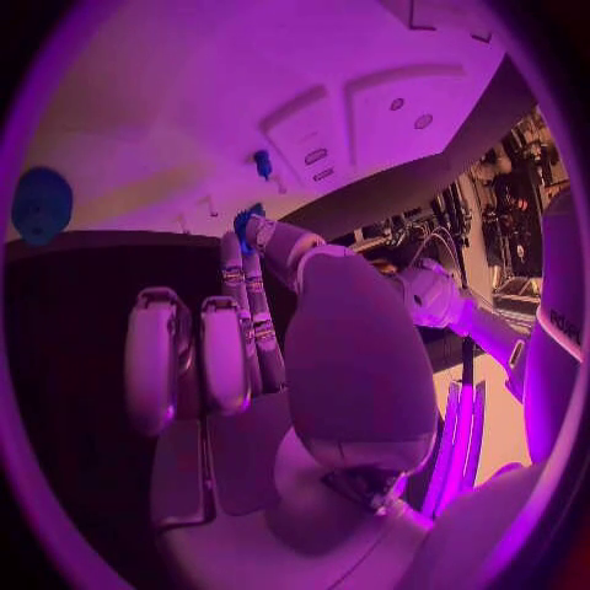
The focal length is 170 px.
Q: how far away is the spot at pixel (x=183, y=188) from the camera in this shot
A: 12.4 centimetres
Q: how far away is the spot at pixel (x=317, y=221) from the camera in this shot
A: 37.1 centimetres
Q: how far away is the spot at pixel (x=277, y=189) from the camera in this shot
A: 19.4 centimetres
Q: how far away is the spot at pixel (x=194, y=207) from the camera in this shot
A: 15.7 centimetres
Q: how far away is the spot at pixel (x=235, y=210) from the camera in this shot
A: 20.5 centimetres
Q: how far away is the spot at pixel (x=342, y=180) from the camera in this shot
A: 20.7 centimetres
